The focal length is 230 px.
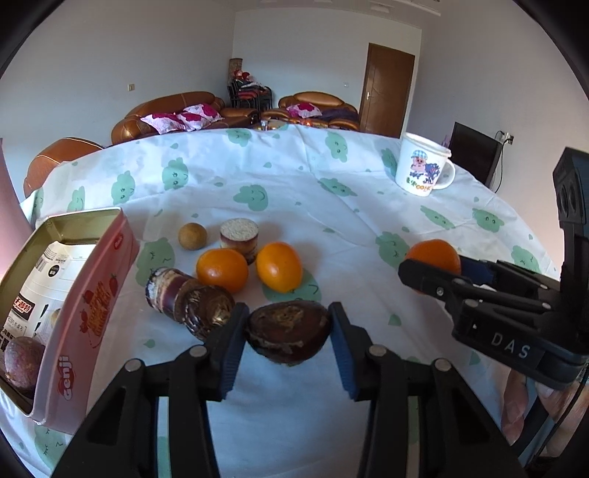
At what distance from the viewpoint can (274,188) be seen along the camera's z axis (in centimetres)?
30.7

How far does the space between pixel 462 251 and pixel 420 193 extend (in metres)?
0.153

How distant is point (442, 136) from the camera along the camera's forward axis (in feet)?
7.993

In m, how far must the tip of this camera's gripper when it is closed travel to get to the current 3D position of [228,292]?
0.045

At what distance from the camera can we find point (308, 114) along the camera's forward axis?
2.965 meters

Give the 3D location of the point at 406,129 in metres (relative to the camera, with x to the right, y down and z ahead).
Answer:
(2.295, -2.360, 3.437)

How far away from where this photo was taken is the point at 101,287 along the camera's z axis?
0.129 meters

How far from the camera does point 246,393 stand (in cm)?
11.5

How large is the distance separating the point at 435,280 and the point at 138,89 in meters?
3.226

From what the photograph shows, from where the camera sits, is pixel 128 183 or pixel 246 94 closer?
pixel 128 183

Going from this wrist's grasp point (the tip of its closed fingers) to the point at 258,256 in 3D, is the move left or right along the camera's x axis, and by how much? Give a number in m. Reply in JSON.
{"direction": "left", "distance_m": 0.022}

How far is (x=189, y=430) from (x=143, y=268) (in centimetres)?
17.9

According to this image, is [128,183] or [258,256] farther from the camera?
[128,183]

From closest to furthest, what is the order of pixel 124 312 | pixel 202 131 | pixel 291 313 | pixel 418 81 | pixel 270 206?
pixel 291 313
pixel 124 312
pixel 270 206
pixel 202 131
pixel 418 81

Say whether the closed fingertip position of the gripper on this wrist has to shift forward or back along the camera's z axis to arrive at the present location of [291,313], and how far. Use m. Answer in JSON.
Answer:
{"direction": "back", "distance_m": 0.026}

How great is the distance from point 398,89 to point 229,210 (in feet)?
15.011

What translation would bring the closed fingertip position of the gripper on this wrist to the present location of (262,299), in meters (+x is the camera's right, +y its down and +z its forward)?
(-0.020, 0.002, 0.039)

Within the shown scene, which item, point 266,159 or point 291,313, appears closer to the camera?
point 291,313

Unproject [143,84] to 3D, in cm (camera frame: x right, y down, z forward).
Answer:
(-181.1, -209.5, 177.1)

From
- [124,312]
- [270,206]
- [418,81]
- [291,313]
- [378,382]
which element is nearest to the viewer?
[378,382]

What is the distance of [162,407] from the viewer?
0.095 metres

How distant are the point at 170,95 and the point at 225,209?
315.2cm

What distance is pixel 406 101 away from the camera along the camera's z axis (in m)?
3.109

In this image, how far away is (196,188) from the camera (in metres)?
0.293

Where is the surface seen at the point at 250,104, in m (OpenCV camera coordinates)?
(-0.663, -2.594, 3.316)

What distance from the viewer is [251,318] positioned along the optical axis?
0.103 m

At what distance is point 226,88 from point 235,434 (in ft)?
15.463
